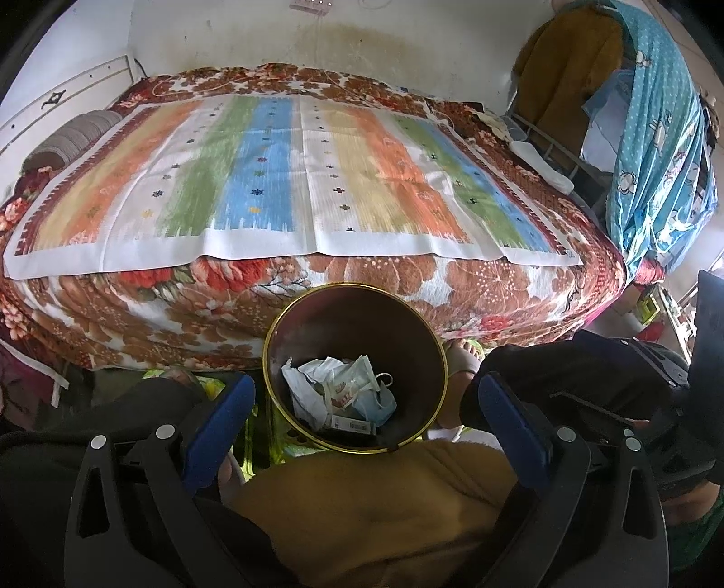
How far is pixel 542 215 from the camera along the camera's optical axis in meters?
0.692

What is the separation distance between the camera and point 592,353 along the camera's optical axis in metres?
0.167

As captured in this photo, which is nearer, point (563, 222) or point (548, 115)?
point (563, 222)

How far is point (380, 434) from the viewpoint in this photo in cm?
45.1

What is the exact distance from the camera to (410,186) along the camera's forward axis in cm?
56.0

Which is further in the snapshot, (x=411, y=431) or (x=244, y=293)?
(x=244, y=293)

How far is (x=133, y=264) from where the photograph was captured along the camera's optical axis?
11.42 inches

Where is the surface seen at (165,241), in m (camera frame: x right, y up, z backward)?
(-0.285, 0.082, -0.314)

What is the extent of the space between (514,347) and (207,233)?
1.815 ft

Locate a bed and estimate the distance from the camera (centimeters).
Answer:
[253,312], 40.0 centimeters

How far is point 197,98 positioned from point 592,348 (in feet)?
4.180

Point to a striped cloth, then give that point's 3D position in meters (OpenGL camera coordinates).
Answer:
(294,172), at (-0.136, 0.242, -0.478)

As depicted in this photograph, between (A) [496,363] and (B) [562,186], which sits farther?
(B) [562,186]

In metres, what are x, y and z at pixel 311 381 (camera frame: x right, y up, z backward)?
(-0.099, -0.149, -0.481)

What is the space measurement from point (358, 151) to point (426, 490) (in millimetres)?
686

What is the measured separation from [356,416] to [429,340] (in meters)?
0.195

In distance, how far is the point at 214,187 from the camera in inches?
15.48

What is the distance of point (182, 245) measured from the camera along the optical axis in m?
0.319

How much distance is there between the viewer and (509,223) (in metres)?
0.584
